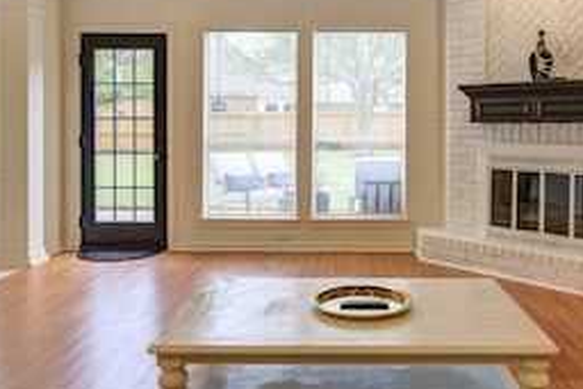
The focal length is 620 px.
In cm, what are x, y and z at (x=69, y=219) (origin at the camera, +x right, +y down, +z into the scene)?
(-208, 20, 618)

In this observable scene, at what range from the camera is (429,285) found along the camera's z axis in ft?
9.36

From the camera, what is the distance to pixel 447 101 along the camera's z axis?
18.3 feet

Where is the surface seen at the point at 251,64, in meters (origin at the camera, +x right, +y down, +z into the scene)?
(-0.36, -1.28, 5.95)

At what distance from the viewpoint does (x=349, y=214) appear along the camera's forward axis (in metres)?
6.04

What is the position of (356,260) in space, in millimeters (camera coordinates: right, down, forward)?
(614, 563, 5691)

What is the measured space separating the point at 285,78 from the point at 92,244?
244 centimetres

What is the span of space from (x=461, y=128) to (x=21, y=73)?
3.81 m

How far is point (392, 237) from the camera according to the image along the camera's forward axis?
19.7 feet

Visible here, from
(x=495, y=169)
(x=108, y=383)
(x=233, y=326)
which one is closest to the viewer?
(x=233, y=326)

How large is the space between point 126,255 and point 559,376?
13.1 ft

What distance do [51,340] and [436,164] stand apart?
360 centimetres

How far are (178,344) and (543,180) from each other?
3712 mm

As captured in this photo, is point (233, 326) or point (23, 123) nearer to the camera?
point (233, 326)

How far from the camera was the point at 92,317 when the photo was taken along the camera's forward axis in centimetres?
417

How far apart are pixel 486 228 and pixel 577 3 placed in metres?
2.00

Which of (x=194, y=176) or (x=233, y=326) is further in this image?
(x=194, y=176)

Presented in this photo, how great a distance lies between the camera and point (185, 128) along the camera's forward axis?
6011mm

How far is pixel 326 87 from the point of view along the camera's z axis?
5902 mm

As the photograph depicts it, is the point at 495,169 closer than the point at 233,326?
No

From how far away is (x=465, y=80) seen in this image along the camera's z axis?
532 cm

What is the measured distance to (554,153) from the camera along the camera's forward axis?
4761 millimetres

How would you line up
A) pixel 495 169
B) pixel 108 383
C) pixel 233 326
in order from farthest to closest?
pixel 495 169 → pixel 108 383 → pixel 233 326
